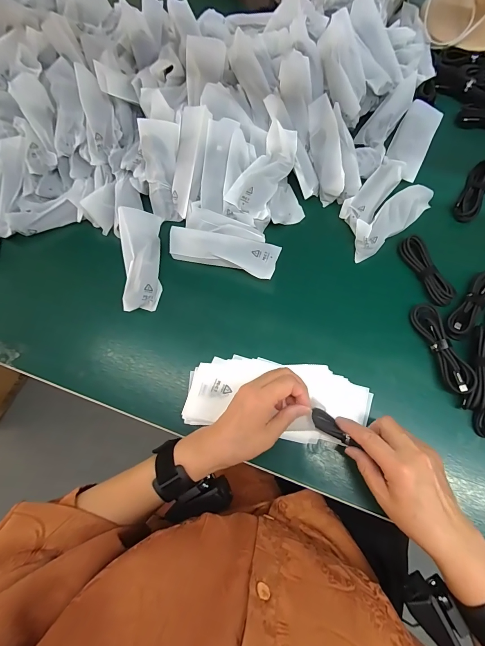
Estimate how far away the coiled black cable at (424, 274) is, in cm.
44.8
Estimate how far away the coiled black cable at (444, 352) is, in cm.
40.7
